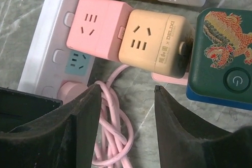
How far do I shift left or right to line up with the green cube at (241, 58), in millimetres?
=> 69 millimetres to the right
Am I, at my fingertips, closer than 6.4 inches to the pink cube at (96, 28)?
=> yes
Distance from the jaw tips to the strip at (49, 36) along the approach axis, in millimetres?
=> 82 millimetres
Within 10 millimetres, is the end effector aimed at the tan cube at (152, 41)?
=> no
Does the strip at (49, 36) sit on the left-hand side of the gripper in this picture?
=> yes
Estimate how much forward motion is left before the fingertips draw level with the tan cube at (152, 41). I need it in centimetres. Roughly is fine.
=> 6 centimetres
